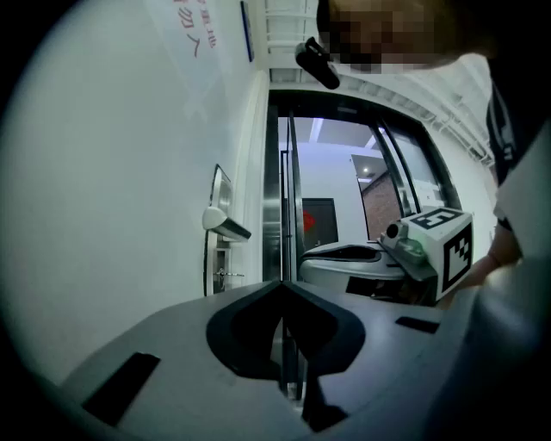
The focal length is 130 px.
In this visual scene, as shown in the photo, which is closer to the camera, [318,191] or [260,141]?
[260,141]

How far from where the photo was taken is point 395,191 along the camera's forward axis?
2.643ft

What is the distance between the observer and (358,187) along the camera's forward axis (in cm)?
270.1

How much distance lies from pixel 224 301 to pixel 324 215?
259.2 centimetres

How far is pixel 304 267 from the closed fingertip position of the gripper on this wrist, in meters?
0.027

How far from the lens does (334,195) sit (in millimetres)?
2587

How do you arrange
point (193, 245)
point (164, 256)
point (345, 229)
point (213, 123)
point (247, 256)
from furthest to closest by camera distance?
point (345, 229)
point (247, 256)
point (213, 123)
point (193, 245)
point (164, 256)

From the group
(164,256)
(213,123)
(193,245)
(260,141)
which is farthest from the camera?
(260,141)

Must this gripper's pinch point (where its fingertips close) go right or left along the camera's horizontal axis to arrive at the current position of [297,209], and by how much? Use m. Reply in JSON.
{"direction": "right", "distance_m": 0.100}

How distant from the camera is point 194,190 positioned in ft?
0.541

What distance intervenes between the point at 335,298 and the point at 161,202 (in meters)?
0.176

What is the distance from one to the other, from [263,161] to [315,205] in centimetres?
220.1

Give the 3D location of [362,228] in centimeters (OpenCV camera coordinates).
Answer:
(189.5, 18.7, 255.6)

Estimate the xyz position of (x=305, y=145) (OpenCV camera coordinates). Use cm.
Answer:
(65.2, -170.7, 271.1)

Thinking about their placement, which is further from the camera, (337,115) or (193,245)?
(337,115)

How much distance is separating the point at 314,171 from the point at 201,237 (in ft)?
9.224

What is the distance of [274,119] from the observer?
78.7 centimetres

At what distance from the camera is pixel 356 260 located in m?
0.117

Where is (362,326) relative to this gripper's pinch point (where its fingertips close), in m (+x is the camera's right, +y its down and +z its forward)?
(0.028, -0.009, -0.070)

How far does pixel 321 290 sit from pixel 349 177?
10.770 feet

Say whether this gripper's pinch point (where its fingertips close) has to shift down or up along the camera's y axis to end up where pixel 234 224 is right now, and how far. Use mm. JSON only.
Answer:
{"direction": "up", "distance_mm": 49}

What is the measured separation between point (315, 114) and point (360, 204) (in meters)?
2.406

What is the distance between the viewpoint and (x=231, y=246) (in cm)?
26.7

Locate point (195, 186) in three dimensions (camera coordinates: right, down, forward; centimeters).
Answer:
(-11.8, -4.9, 16.6)

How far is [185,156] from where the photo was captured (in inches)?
5.47

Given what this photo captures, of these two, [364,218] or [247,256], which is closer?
[247,256]

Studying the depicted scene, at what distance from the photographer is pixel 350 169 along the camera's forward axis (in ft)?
9.074
